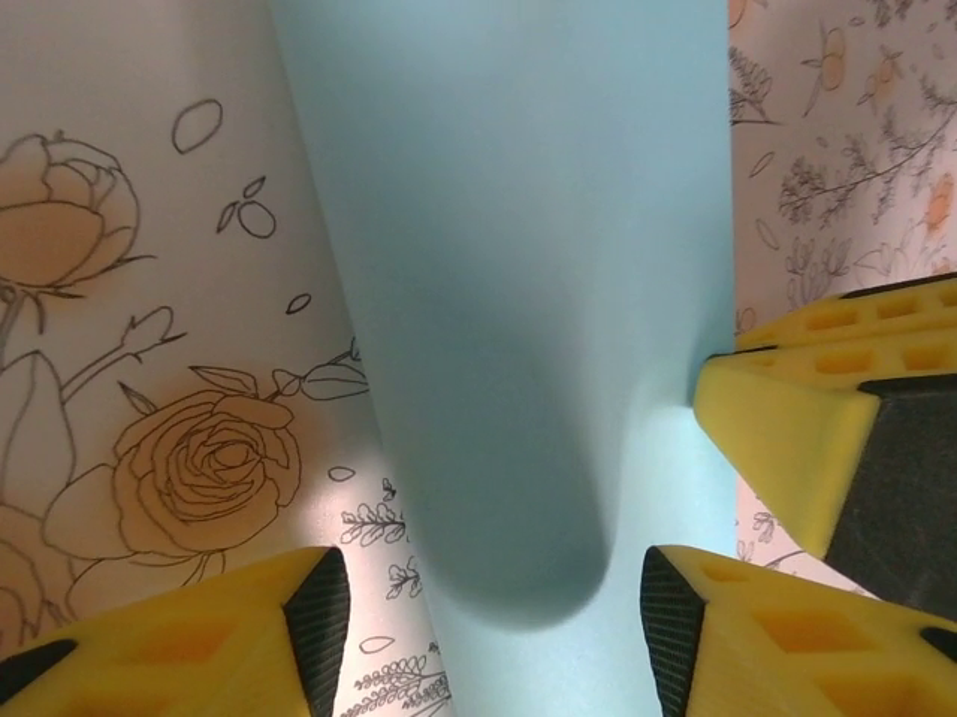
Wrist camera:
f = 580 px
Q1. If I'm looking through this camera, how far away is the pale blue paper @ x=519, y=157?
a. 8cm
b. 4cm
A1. a. 8cm

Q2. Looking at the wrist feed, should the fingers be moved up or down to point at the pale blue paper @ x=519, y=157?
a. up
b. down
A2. a. up

